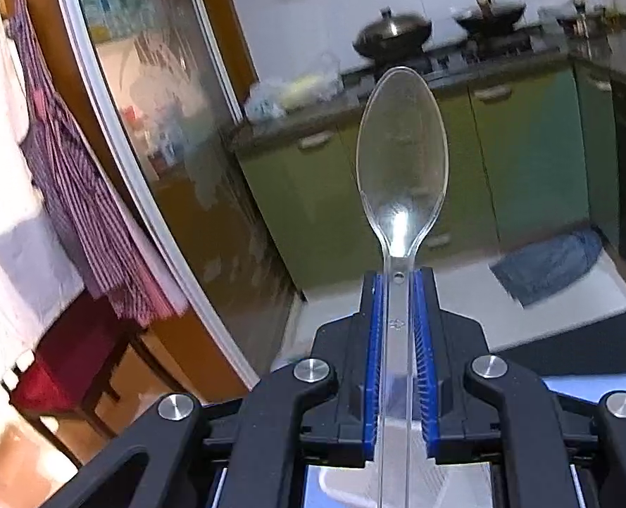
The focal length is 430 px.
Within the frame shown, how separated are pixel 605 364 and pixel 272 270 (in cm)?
129.4

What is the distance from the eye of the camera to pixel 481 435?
6.9 centimetres

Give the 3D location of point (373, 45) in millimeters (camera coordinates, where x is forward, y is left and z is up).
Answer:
(1460, -208, 768)

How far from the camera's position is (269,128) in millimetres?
1571

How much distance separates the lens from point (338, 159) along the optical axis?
154.9 centimetres

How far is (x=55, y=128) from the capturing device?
978mm

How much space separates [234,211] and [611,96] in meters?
1.344

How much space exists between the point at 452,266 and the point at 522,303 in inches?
14.64

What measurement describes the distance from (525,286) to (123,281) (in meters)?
1.405

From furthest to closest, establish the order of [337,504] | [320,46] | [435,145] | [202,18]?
[320,46]
[202,18]
[337,504]
[435,145]

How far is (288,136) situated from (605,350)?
1321 millimetres

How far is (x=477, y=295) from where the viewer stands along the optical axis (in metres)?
1.622

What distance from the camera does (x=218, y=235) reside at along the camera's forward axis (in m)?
1.453

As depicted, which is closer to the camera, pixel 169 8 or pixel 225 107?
pixel 169 8

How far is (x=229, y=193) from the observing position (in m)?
1.580

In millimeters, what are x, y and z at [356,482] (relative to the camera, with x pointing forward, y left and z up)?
(256, -22, -151)

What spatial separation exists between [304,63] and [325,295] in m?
1.079

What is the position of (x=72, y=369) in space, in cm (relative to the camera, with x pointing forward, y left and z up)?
(119.6, 77.2, -39.1)

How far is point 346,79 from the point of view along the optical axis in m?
1.806

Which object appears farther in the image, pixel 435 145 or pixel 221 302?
pixel 221 302

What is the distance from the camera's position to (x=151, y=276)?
1.202m

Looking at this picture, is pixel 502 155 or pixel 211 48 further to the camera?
pixel 211 48

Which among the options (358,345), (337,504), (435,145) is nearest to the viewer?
(358,345)
